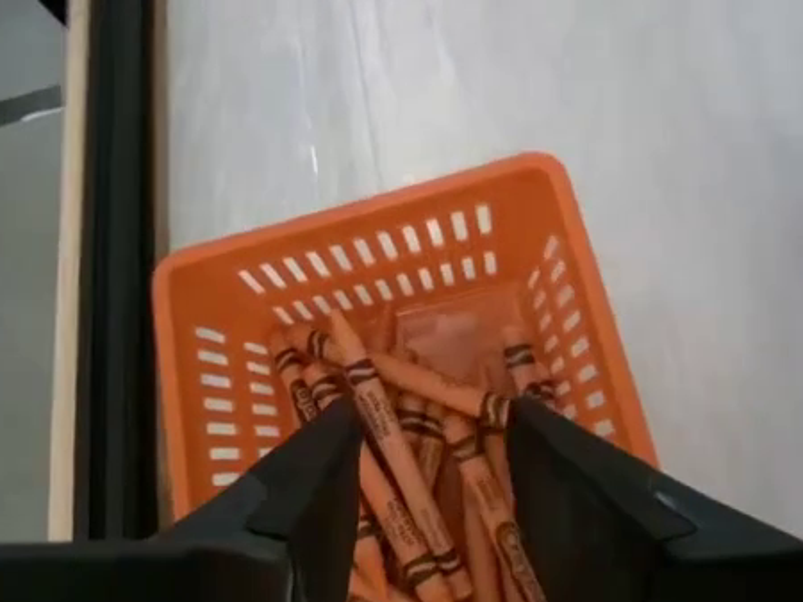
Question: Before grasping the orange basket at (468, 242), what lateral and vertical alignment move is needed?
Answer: right 1.6 centimeters, up 2.0 centimeters

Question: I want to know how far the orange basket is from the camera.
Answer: 17.3 centimeters

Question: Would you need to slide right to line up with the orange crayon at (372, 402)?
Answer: no

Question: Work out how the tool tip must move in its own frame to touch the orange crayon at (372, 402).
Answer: left 1.3 centimeters, down 2.9 centimeters, forward 6.6 centimeters

